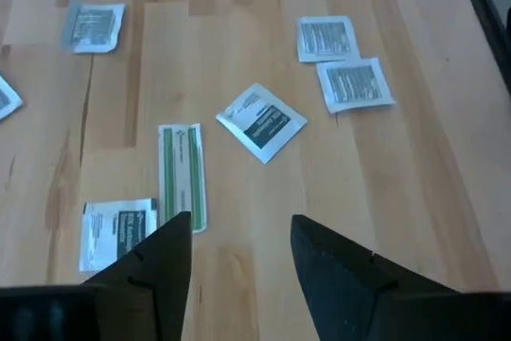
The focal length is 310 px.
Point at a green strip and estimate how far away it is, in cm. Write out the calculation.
Position in the image: (182, 175)
Edges: (158, 179), (204, 178)
Apparent span = √((204 − 158)² + (179 − 178)²) = 46 px
Physical span ≈ 3.6 cm
Distance = focal length × physical span ÷ apparent span = 310 × 3.6 ÷ 46 = 24.3 cm
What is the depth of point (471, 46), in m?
0.28
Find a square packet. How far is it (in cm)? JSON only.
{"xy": [115, 227], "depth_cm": 22.4}
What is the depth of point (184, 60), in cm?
27.4
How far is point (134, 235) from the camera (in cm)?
22.2
